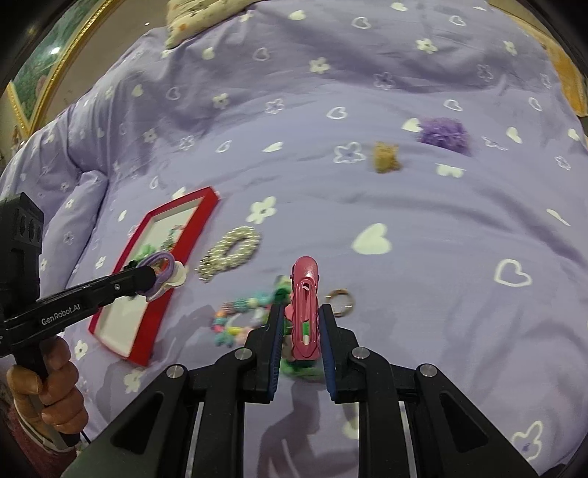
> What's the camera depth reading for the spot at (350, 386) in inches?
2.6in
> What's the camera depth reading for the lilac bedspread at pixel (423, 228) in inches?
7.5in
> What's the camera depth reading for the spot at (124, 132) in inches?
18.5in
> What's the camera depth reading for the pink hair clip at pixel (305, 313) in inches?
4.8in
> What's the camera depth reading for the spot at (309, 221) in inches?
9.7in
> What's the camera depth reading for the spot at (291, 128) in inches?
15.1in
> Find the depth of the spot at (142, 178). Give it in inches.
20.9in
